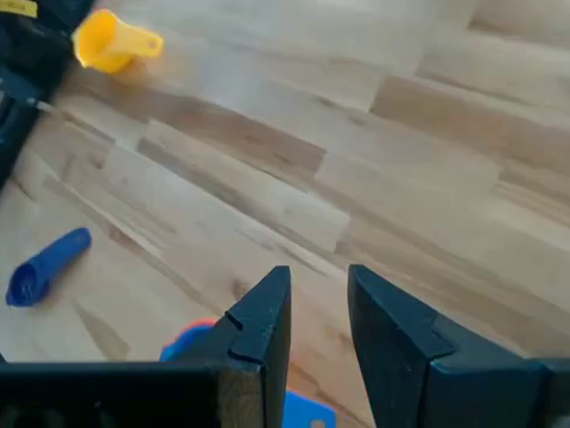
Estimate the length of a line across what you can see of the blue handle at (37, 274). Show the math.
True size ≈ 13.4 cm
Edges: (9, 303), (84, 228)
Size in the image = sqrt((84 - 9)^2 + (303 - 228)^2) = 106 px
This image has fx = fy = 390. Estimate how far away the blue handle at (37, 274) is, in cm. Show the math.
Depth = focal length * true size / size in the image = 390 * 13.4 / 106 = 49.3 cm
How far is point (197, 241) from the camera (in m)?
0.40
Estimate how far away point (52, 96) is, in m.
0.56
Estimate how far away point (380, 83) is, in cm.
34.1
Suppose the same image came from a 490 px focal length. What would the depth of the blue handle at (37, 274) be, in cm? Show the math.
Depth = focal length * true size / size in the image = 490 * 13.4 / 106 = 61.9 cm
